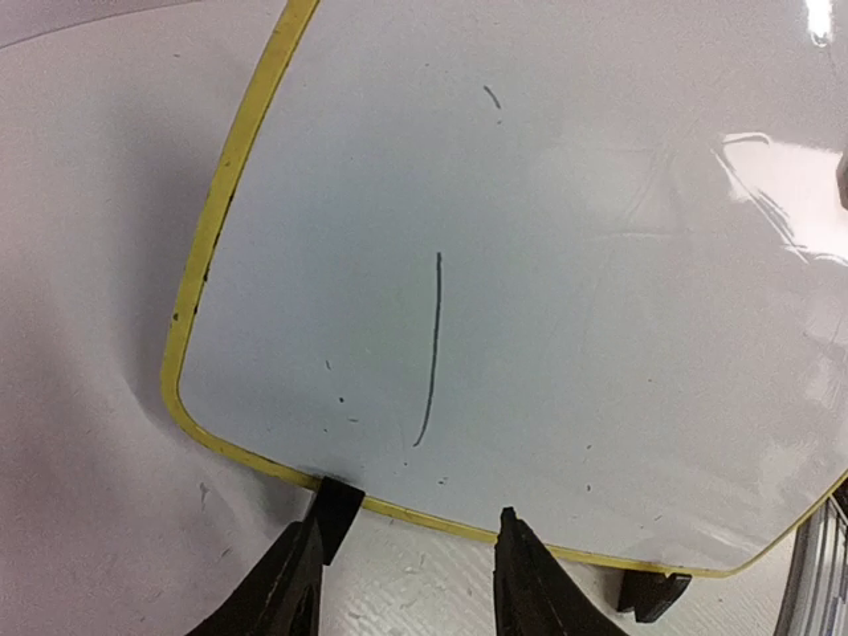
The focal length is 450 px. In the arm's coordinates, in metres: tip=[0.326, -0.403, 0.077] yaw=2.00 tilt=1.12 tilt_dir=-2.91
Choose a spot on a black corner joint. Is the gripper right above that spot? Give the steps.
Black corner joint: at (649, 592)
Going straight down, the gripper lands at: (338, 558)
Gap right in the picture ≈ 0.139 m
Gap up in the picture ≈ -0.023 m
Picture right, in the arm's axes = (cos(yaw), sin(yaw)) = (cos(2.00), sin(2.00)) = (-0.416, 0.909)
Picture up, in the arm's axes = (-sin(yaw), cos(yaw)) = (-0.909, -0.416)
Move = gap right × picture right + gap up × picture up = 0.139 × (-0.416, 0.909) + (-0.023) × (-0.909, -0.416) = (-0.037, 0.136) m
New position = tip + move = (0.326, -0.403) + (-0.037, 0.136) = (0.289, -0.267) m
Length of the move = √((-0.037)² + 0.136²) = 0.141 m
Lined up (within 0.02 m)? 0.141 ≥ 0.02, so no
